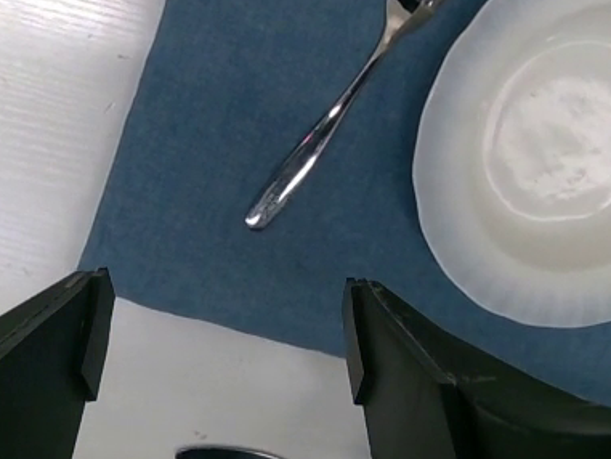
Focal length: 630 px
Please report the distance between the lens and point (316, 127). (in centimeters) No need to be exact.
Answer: 34 cm
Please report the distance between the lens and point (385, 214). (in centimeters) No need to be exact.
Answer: 36 cm
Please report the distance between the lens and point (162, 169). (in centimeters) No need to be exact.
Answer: 33 cm
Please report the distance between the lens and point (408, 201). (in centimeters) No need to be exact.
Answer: 36 cm
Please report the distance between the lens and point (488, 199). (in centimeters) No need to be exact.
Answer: 36 cm
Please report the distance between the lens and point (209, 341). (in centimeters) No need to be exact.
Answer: 37 cm
